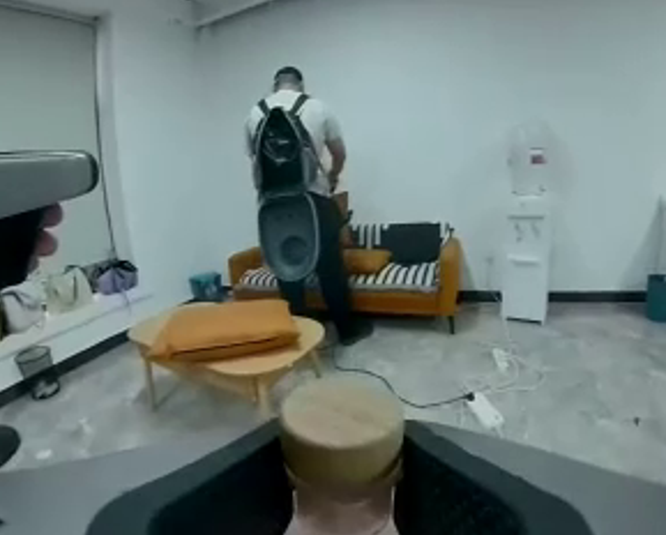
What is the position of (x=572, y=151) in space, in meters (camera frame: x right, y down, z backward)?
(1.705, -0.821, -2.134)

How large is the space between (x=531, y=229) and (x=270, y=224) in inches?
64.08

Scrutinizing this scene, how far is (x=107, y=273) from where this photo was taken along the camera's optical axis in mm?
2455

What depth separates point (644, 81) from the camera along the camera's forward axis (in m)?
1.791

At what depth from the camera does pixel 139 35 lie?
2.352m

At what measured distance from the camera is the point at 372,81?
2.541 m

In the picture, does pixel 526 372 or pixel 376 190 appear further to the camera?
pixel 376 190

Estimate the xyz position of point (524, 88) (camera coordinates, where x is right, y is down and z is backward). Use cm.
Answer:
(136.4, -127.1, -214.9)

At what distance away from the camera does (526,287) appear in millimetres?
2175

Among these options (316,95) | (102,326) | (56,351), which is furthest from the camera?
(316,95)

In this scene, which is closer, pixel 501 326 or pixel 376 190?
pixel 501 326

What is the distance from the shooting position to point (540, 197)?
203.3 centimetres

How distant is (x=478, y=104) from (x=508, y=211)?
843mm

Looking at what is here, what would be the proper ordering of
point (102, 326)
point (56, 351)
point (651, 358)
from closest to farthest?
1. point (651, 358)
2. point (56, 351)
3. point (102, 326)

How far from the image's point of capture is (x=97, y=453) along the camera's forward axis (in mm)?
1377

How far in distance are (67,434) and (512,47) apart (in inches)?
144.10

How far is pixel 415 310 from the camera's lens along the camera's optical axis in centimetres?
222.0

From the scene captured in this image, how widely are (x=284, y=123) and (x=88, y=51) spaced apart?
80.86 inches

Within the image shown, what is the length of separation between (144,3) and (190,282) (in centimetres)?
251.3

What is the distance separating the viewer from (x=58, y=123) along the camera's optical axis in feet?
6.965

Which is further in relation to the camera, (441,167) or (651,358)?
(441,167)

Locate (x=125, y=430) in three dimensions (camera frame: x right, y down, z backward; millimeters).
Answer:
(-1042, 822, -1551)

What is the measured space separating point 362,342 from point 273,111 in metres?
1.493
